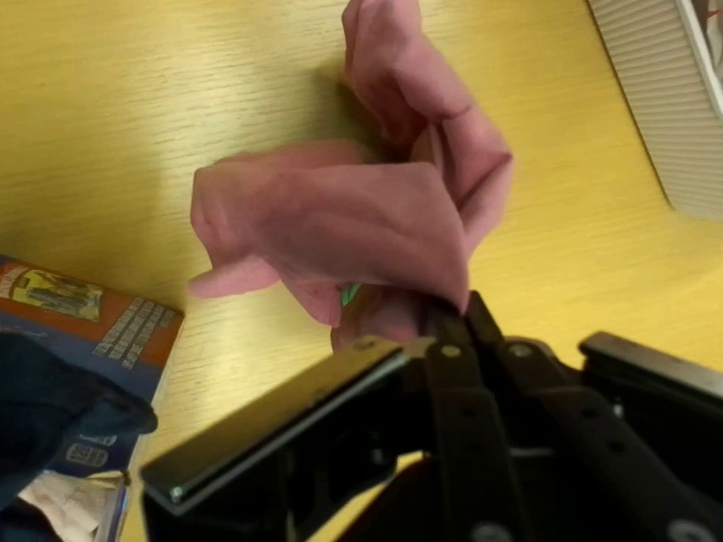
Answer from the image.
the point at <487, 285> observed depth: 445 millimeters.
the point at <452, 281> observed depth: 157 millimeters.
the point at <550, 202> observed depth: 442 millimeters.
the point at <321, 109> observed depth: 398 millimeters.
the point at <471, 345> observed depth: 131 millimeters.
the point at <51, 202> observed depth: 377 millimeters.
